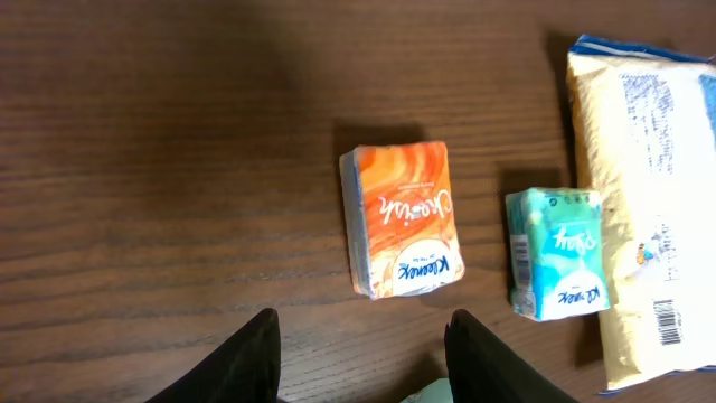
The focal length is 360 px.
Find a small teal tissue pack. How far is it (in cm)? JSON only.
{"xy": [558, 252], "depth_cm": 19.6}
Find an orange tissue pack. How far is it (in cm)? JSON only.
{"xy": [403, 218], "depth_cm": 17.0}
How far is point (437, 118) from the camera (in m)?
0.218
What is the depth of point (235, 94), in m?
0.182
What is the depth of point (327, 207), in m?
0.193
